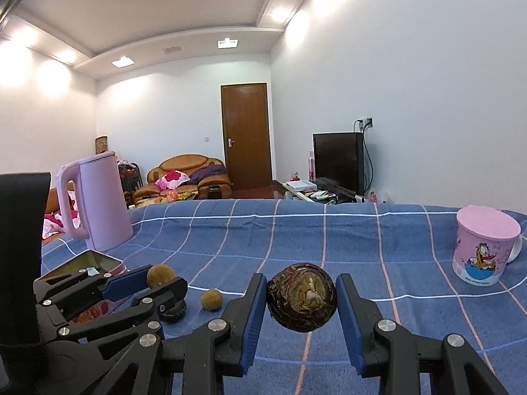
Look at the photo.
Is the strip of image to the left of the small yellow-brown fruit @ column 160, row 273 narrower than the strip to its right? Yes.
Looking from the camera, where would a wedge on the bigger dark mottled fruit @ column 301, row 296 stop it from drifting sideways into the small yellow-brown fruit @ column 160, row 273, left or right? Left.
